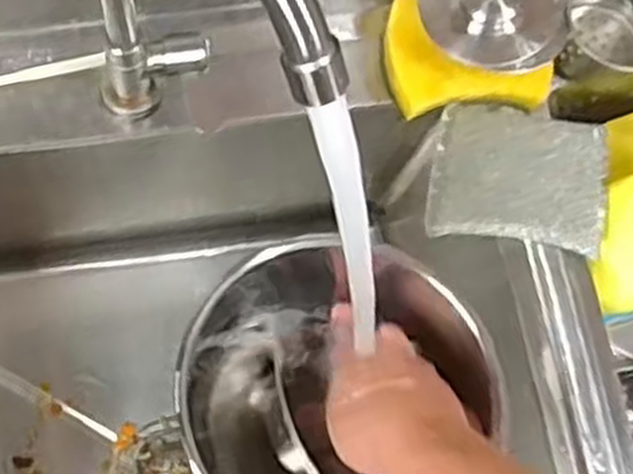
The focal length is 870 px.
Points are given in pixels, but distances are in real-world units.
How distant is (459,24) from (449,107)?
57 millimetres

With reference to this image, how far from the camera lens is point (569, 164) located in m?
0.584

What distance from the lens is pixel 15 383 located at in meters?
0.762

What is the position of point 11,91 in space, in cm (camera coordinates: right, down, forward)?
(-20.3, -9.7, 56.0)

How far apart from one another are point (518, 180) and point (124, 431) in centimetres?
41.5

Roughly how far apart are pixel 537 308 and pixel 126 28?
0.303 m

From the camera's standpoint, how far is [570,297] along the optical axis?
580 mm

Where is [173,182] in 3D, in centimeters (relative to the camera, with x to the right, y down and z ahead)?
(-12.4, -4.7, 74.0)

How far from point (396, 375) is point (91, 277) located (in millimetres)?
397

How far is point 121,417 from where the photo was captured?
77.7 centimetres

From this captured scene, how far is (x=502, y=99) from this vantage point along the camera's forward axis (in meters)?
0.590

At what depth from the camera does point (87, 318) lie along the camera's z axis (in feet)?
2.629

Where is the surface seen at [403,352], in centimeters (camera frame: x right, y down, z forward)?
(5.1, 7.1, 54.9)

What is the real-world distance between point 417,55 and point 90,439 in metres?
0.444

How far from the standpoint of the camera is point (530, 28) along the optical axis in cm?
57.9

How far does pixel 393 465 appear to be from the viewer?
19.03 inches

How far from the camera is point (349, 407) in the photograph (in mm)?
516
